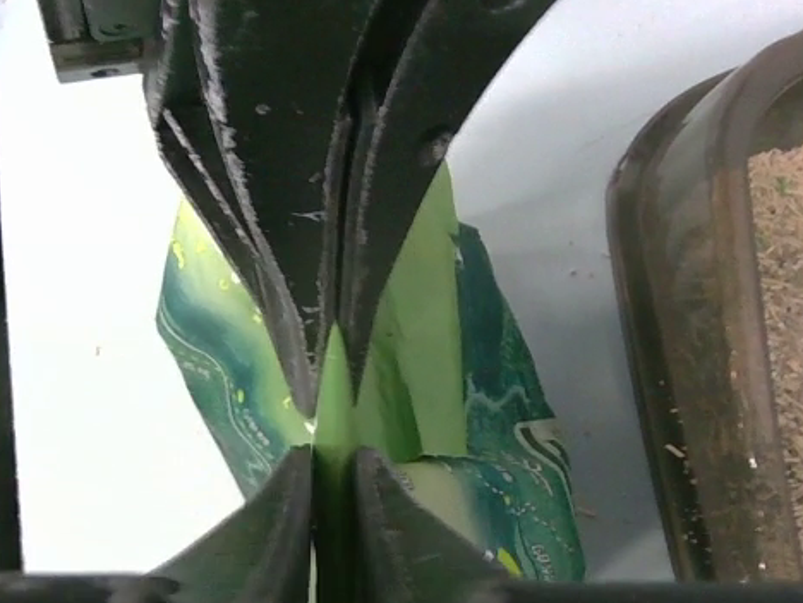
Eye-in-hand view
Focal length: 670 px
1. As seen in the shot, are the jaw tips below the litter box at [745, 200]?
Yes.
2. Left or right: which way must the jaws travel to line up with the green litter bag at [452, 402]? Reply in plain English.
Relative to the gripper, the green litter bag at [452, 402] is on the right.
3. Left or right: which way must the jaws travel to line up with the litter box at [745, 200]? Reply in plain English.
Relative to the gripper, the litter box at [745, 200] is on the right.
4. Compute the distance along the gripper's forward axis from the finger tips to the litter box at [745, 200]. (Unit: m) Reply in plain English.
The forward offset of the litter box at [745, 200] from the gripper's fingertips along the tool axis is 0.098m.
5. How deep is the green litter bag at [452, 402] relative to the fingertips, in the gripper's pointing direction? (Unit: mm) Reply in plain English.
Projected onto the approach axis, the distance from the fingertips to the green litter bag at [452, 402] comes to 41mm.
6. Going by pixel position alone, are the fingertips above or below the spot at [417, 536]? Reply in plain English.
In the picture, the fingertips are above the spot at [417, 536].
